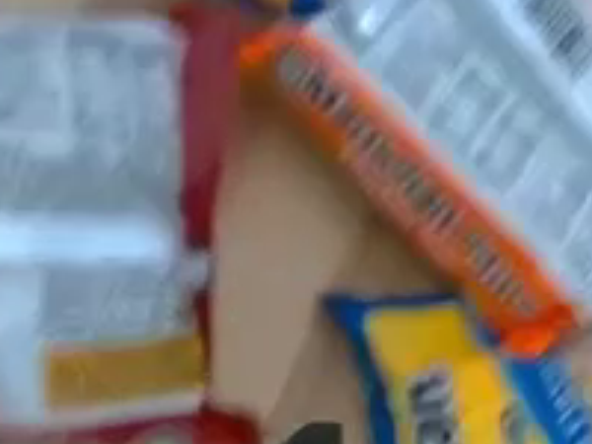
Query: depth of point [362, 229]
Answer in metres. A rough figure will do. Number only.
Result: 0.28
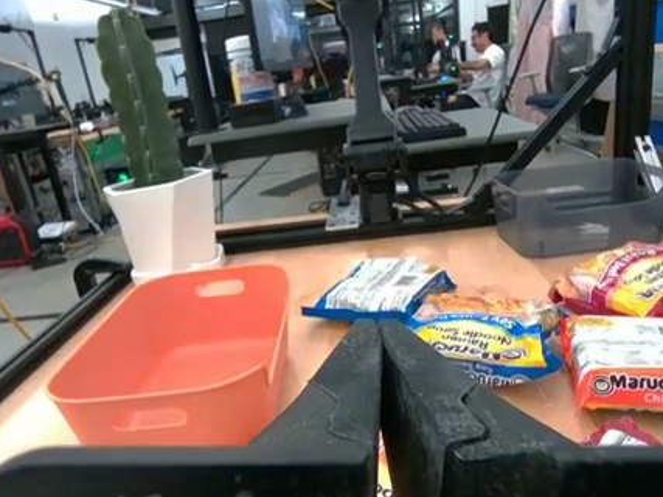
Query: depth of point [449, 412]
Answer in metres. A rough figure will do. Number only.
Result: 0.07
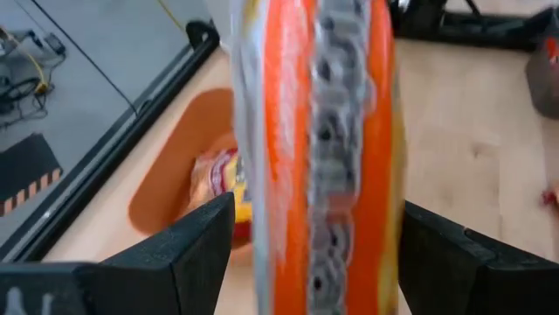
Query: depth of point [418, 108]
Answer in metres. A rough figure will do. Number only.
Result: 0.41
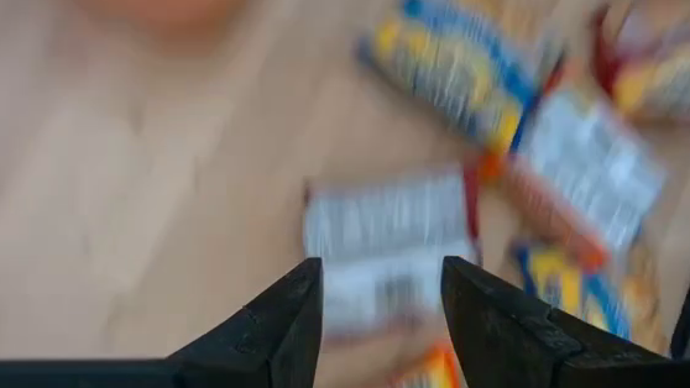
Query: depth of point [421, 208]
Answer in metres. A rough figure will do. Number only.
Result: 0.26
